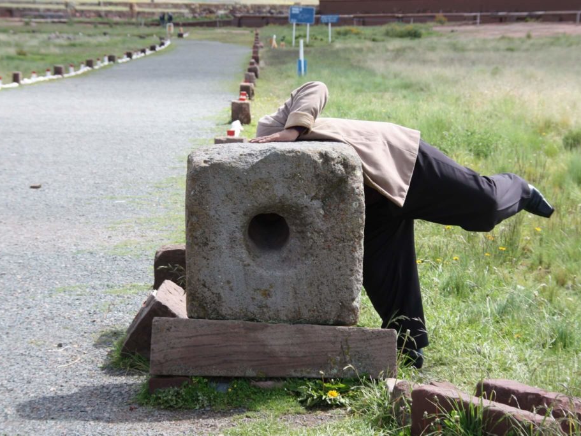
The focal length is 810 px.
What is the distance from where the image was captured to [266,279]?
3.92 m

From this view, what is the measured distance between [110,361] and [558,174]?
20.9 ft

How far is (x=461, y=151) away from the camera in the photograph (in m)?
10.2

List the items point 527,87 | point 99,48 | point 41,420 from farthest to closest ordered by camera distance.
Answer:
point 99,48 → point 527,87 → point 41,420

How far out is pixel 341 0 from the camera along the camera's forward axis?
74005 mm

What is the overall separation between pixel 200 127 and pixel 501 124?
15.9 feet

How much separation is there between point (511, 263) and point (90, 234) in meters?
3.66

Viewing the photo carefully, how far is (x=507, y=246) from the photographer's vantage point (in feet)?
22.1

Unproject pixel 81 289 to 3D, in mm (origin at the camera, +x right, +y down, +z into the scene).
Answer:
(-1484, 507, 5715)

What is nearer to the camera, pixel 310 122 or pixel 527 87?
pixel 310 122

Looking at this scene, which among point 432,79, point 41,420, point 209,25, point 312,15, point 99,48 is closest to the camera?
point 41,420

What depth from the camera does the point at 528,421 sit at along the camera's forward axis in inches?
114

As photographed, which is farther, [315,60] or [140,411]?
[315,60]

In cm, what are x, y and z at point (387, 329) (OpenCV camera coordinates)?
(48, 54, 398)

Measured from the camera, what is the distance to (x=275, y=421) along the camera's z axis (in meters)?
3.61

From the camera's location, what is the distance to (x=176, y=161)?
35.3ft

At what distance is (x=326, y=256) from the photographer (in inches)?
153

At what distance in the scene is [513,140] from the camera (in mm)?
11064

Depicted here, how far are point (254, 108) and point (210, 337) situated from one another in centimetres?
1112

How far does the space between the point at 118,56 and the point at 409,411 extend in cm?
3053

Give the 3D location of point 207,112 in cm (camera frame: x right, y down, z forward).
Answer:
(-158, -201, 1539)

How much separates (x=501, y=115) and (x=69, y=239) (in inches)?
340

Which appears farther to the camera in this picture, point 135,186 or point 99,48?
point 99,48
